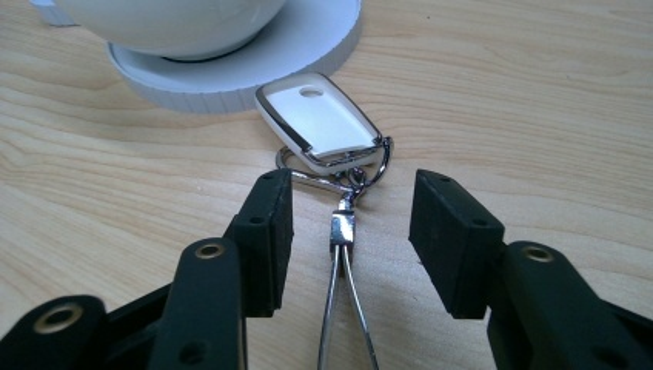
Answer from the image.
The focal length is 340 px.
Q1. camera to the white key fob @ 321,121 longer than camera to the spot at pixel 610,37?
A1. no

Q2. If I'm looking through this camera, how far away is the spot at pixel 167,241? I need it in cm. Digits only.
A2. 14.7

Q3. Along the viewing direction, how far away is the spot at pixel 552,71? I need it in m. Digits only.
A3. 0.190

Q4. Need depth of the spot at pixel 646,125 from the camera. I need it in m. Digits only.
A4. 0.164

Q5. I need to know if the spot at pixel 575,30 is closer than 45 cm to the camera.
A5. yes

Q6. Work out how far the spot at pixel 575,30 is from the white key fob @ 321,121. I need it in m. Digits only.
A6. 0.179

